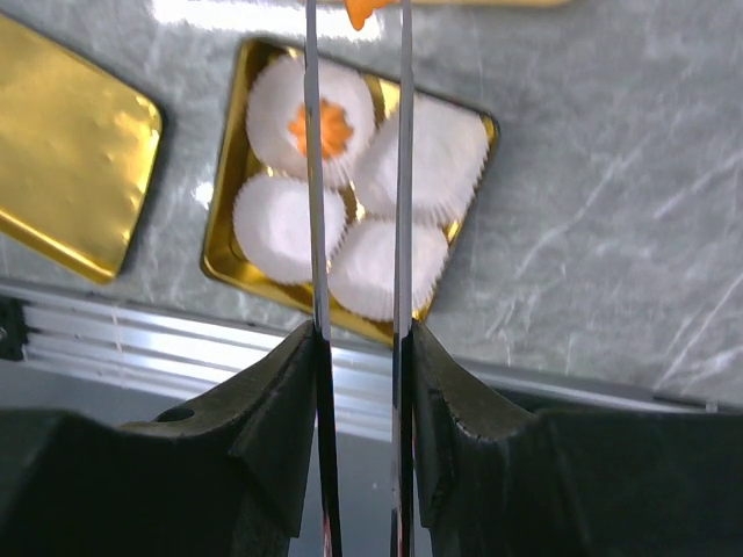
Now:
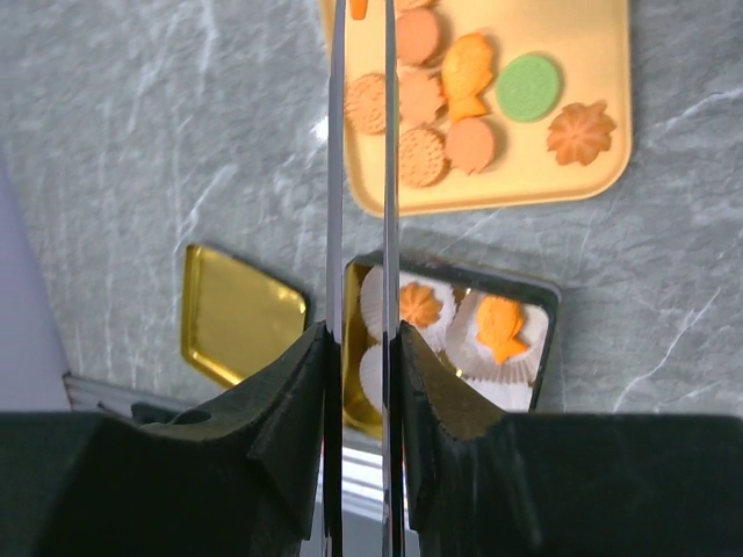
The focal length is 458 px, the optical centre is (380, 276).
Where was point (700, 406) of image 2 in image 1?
[604, 262]
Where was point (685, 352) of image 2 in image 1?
[603, 203]
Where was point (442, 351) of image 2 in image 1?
[348, 188]
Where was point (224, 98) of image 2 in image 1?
out of view
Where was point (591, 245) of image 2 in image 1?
[537, 71]
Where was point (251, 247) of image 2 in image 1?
[77, 28]
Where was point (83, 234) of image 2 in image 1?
out of view
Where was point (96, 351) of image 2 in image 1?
out of view
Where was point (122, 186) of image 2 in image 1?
out of view
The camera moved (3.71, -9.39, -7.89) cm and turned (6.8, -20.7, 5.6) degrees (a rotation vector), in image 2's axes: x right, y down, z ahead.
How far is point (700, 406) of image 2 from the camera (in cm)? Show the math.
Match in image 1: (604, 262)
Lens distortion: small
With the camera's turn undone = (604, 262) rotated by (-6.8, 20.7, -5.6) degrees = (867, 283)
Shift in x = 867 - 700 = 167 px
Pixels from centre = 867 - 380 = 487 px
Depth = (focal length × move right - pixels from centre × move ahead) / shift = (458 × 3.71 - 487 × (-7.89)) / 167 = (1699.18 - (-3842.43)) / 167 = 5541.61 / 167 = 33.2 cm
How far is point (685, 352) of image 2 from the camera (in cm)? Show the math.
Match in image 1: (603, 203)
Lens distortion: small
With the camera's turn undone = (603, 203) rotated by (-6.8, 20.7, -5.6) degrees = (849, 208)
Shift in x = 849 - 685 = 164 px
Pixels from centre = 849 - 380 = 469 px
Depth = (focal length × move right - pixels from centre × move ahead) / shift = (458 × 3.71 - 469 × (-7.89)) / 164 = (1699.18 - (-3700.41)) / 164 = 5399.59 / 164 = 32.9 cm
